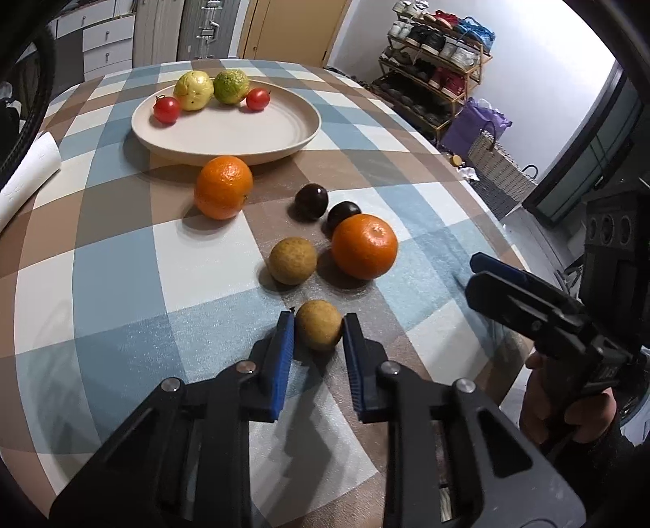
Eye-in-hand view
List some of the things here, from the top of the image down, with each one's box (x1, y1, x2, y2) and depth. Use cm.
yellow green fruit: [173, 71, 214, 111]; 19.6 cm
shoe: [442, 72, 466, 98]; 105.1 cm
white plate: [131, 80, 321, 166]; 25.8 cm
red cherry tomato: [246, 88, 270, 111]; 24.1 cm
red cherry tomato: [153, 95, 181, 124]; 18.4 cm
purple bag: [441, 97, 513, 159]; 113.0 cm
dark round fruit: [295, 183, 329, 220]; 17.3 cm
dark round fruit: [327, 201, 362, 233]; 17.3 cm
yellow green fruit: [268, 237, 317, 286]; 13.2 cm
yellow green fruit: [295, 300, 342, 351]; 11.7 cm

